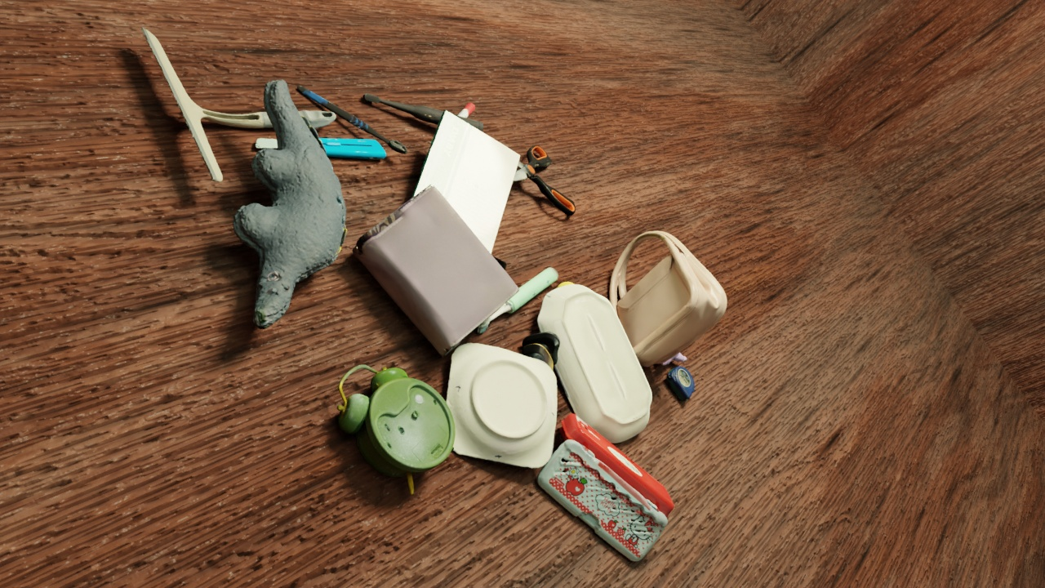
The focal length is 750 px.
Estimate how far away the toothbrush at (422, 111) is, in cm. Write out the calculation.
Edge pixels: (362, 98), (483, 128)
Actual size across the line of sight ≈ 20.9 cm
Size in pixels = sqrt((483 - 362)^2 + (128 - 98)^2) = 125 px
Depth = focal length * actual size / size in pixels = 750 * 20.9 / 125 = 125.4 cm
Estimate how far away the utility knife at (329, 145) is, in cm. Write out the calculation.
Edge pixels: (254, 146), (384, 149)
Actual size across the line of sight ≈ 19.0 cm
Size in pixels = sqrt((384 - 254)^2 + (149 - 146)^2) = 130 px
Depth = focal length * actual size / size in pixels = 750 * 19.0 / 130 = 109.6 cm
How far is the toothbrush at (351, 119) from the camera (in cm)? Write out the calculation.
Edge pixels: (297, 87), (407, 152)
Actual size across the line of sight ≈ 19.7 cm
Size in pixels = sqrt((407 - 297)^2 + (152 - 87)^2) = 128 px
Depth = focal length * actual size / size in pixels = 750 * 19.7 / 128 = 115.4 cm
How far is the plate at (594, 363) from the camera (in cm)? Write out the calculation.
Edge pixels: (561, 284), (631, 438)
Actual size across the line of sight ≈ 26.9 cm
Size in pixels = sqrt((631 - 561)^2 + (438 - 284)^2) = 169 px
Depth = focal length * actual size / size in pixels = 750 * 26.9 / 169 = 119.4 cm
